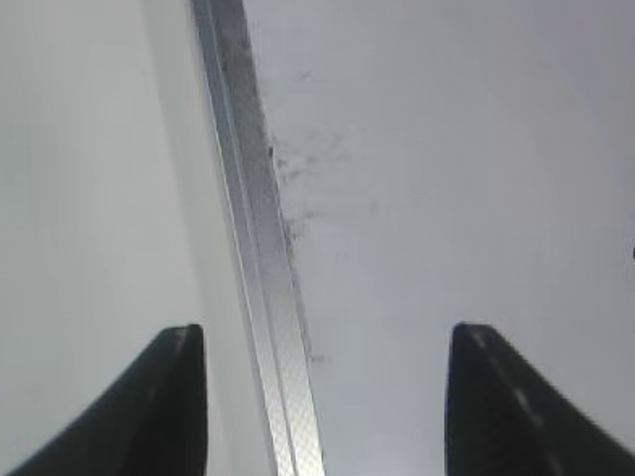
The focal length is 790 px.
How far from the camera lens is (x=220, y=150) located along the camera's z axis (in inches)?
10.58

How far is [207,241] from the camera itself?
0.908 feet

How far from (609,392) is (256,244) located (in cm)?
14.8

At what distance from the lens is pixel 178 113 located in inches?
10.42

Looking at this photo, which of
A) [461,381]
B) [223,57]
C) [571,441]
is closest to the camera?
[571,441]

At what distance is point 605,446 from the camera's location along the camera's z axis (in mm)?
86

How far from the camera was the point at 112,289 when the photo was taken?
276 millimetres

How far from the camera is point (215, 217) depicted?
0.903 ft

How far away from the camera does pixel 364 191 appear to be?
0.278m

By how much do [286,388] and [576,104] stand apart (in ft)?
0.476

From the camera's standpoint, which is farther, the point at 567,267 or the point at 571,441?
the point at 567,267

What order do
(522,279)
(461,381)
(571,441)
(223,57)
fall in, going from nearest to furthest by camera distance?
(571,441) → (461,381) → (223,57) → (522,279)

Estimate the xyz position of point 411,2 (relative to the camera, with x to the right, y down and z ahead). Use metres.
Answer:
(0.032, -0.080, 0.265)

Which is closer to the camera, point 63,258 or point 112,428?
point 112,428

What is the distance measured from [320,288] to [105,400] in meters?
0.192

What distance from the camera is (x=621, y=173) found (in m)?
0.290

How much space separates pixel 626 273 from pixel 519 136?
0.068 meters

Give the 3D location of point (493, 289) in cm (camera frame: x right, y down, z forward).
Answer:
(6.4, 1.9, 29.4)

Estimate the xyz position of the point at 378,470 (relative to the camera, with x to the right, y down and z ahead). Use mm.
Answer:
(23, 86, 305)

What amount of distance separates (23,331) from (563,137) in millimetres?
200

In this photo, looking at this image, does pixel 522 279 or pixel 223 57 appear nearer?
pixel 223 57

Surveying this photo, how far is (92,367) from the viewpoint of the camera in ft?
0.923

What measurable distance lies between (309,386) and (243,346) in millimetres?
28
